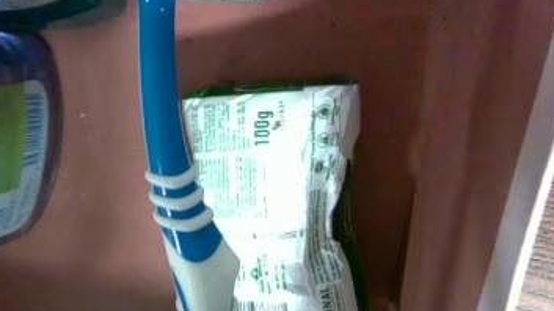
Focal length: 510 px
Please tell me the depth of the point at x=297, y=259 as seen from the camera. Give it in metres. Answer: about 0.165 metres
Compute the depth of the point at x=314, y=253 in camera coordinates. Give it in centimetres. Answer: about 16.7 centimetres
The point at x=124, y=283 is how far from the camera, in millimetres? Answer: about 204 millimetres
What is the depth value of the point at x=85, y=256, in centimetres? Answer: about 20.4 centimetres
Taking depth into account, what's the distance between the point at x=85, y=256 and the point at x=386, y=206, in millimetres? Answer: about 122 millimetres
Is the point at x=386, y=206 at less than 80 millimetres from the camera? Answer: no
